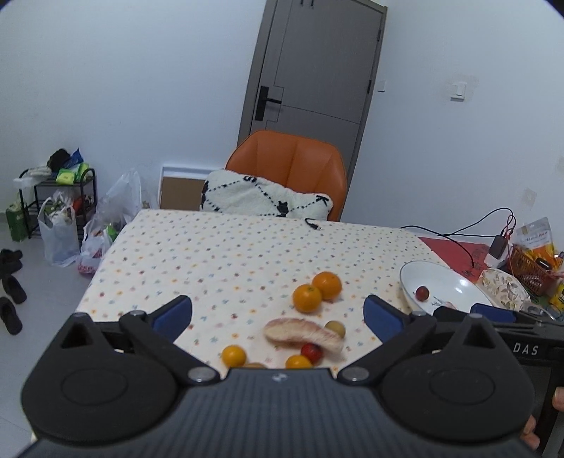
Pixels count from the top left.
depth to the dotted tablecloth at pixel (x=212, y=254):
0.428 metres
which farther the small red fruit at pixel (x=311, y=351) vs the white patterned cushion at pixel (x=261, y=197):
the white patterned cushion
the small tan round fruit at pixel (x=335, y=328) vs the small yellow-orange fruit at pixel (x=233, y=355) nearer:
the small yellow-orange fruit
the peeled pomelo segment at pixel (x=300, y=333) or the orange chair at pixel (x=293, y=162) nearer camera:
the peeled pomelo segment
the point at (x=154, y=306) range from camera:
0.296 metres
the point at (x=420, y=60) camera depth:
1.144 metres
greater camera distance (the point at (x=158, y=192), the point at (x=253, y=224)):
the point at (x=158, y=192)
